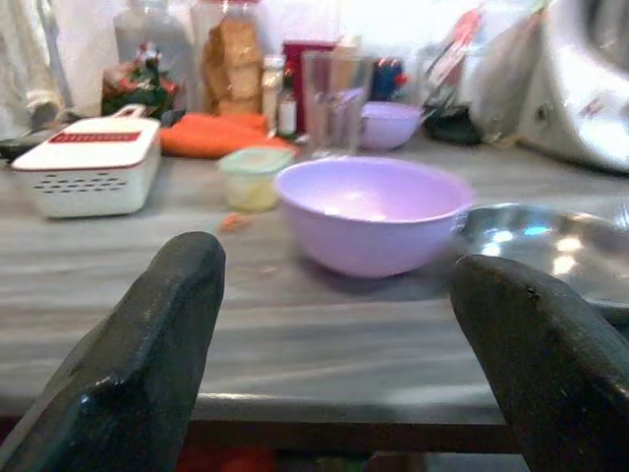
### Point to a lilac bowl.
(372, 210)

